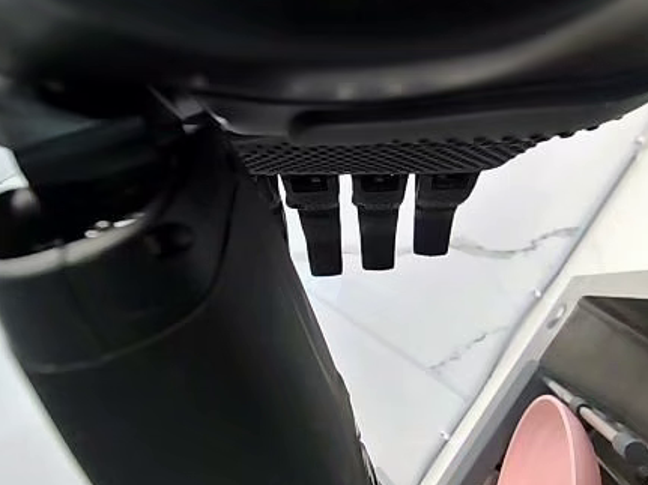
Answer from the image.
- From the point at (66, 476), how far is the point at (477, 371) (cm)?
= 48.8
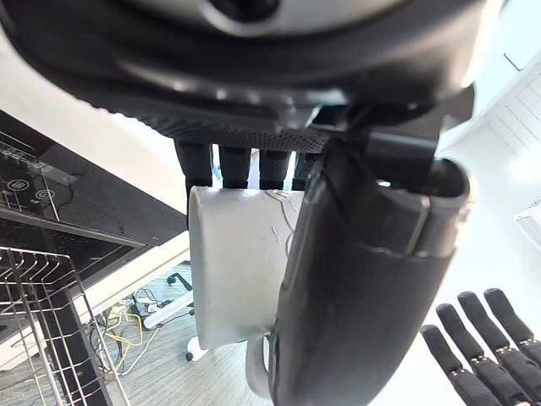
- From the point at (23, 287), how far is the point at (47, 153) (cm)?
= 28.5
